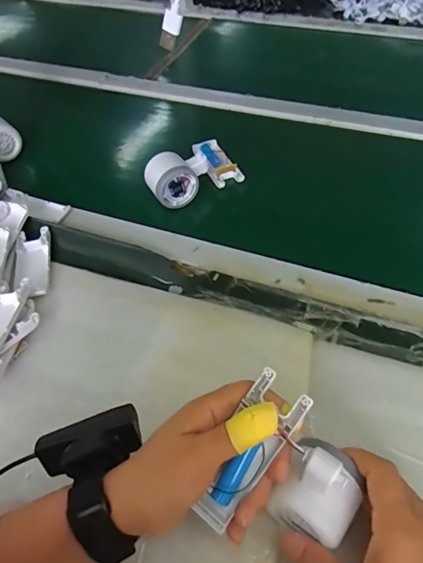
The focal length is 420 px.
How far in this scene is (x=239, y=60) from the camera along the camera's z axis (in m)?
0.95

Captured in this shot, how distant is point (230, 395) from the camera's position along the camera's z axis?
0.29m

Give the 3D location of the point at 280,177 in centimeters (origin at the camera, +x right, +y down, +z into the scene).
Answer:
(14.3, -21.7, 87.5)

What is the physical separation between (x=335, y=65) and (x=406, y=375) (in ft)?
2.22

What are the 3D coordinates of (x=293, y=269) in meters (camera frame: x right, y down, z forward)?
(0.095, -0.014, 0.485)

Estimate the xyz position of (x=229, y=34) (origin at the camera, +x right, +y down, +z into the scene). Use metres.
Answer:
(0.039, -0.552, 0.932)

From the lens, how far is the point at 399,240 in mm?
832

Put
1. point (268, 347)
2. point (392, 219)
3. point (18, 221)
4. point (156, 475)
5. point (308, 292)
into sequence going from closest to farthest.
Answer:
point (156, 475) → point (268, 347) → point (308, 292) → point (18, 221) → point (392, 219)

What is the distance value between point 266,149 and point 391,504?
73.0 centimetres

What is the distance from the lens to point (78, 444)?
28.7cm

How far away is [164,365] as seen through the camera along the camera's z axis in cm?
40.5

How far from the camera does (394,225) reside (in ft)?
2.72

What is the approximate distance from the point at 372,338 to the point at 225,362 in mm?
153

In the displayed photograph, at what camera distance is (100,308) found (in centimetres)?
45.9

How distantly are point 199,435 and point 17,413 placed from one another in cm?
22.1

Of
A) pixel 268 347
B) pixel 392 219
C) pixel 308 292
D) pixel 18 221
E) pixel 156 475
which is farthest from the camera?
pixel 392 219

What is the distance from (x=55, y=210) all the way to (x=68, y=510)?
39.1cm

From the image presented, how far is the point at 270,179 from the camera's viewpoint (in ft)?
2.88

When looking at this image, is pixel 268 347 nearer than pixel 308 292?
Yes

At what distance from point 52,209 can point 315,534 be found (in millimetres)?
474

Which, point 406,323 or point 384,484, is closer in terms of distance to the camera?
point 384,484

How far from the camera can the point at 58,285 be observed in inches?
19.00

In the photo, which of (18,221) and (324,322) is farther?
(18,221)
